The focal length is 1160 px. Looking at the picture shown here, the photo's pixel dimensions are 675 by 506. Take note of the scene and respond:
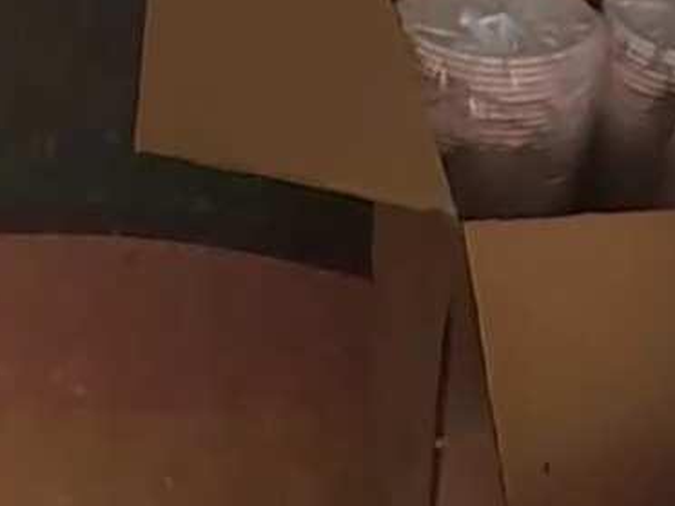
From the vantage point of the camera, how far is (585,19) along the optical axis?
909mm

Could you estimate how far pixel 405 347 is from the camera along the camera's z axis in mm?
1563

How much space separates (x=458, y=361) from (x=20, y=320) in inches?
38.57

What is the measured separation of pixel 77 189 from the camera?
1.909m

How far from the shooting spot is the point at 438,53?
0.894 m

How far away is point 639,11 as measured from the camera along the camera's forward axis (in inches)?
36.13

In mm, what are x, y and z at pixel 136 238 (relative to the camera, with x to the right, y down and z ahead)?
(-284, -21, 1711)

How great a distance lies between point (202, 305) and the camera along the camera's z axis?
1630 millimetres

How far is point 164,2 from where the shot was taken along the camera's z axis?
1.036 metres

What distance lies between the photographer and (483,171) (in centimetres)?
93.8

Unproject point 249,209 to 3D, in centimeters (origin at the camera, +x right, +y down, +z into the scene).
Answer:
(-12.9, -6.6, 176.9)

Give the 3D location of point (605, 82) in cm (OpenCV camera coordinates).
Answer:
(21.5, -13.7, 91.5)

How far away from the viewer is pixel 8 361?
1.545 metres

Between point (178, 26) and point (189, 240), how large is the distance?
0.702 metres

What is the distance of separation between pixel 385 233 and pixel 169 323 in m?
0.317

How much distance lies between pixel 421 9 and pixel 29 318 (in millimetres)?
856

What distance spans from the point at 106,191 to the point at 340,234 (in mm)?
439
